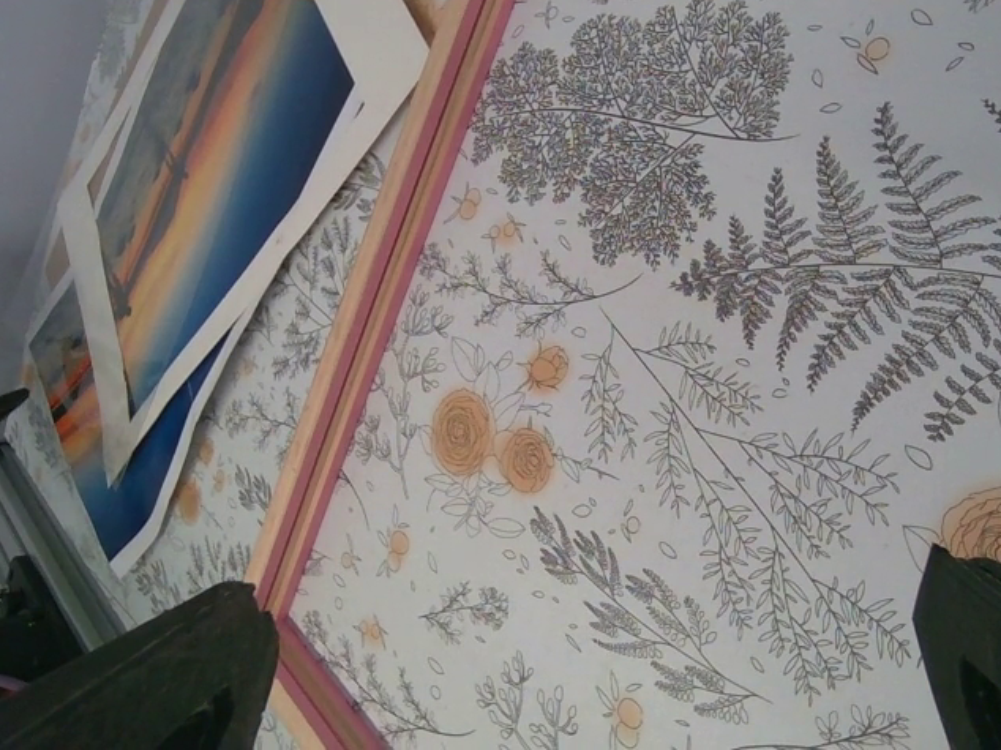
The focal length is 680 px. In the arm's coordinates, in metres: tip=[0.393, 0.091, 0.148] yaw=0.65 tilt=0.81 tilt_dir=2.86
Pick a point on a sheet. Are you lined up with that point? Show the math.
Sheet: pixel (264, 95)
Where the gripper would land if lowered straight down: (843, 552)
Offset right in the image ≈ -0.332 m
Offset up in the image ≈ 0.272 m
Image right, in the arm's axes = (cos(yaw), sin(yaw)) = (cos(0.65), sin(0.65)) = (0.796, 0.605)
Image up, in the arm's axes = (-sin(yaw), cos(yaw)) = (-0.605, 0.796)
Move = offset right × image right + offset up × image up = -0.332 × (0.796, 0.605) + 0.272 × (-0.605, 0.796) = (-0.429, 0.016) m
Target = tip + move = (0.393, 0.091) + (-0.429, 0.016) = (-0.036, 0.107) m
Distance to move = √((-0.429)² + 0.016²) = 0.429 m
Lined up (within 0.02 m)? 0.429 ≥ 0.02, so no
